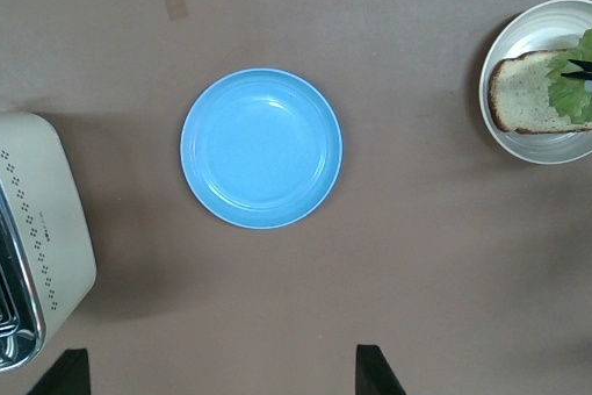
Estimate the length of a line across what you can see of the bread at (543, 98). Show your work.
Physical size ≈ 10.1 cm
Opposite edges: (543, 50), (543, 133)
Size in pixels = 133 − 50 = 83 px
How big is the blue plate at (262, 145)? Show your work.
Physical size ≈ 19.9 cm
Opposite edges: (180, 148), (341, 148)
Size in pixels = 341 − 180 = 161 px
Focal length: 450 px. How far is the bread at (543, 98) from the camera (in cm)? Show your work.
Distance = focal length × physical size / size in pixels = 450 × 10.1 / 83 = 54.8 cm
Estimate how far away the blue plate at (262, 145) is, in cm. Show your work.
Distance = focal length × physical size / size in pixels = 450 × 19.9 / 161 = 55.6 cm
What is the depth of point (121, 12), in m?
0.54
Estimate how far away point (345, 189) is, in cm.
59.0
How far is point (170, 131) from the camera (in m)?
0.57
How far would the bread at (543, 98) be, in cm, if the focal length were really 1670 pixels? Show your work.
Distance = focal length × physical size / size in pixels = 1670 × 10.1 / 83 = 203.2 cm
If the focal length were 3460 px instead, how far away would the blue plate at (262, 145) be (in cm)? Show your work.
Distance = focal length × physical size / size in pixels = 3460 × 19.9 / 161 = 427.7 cm
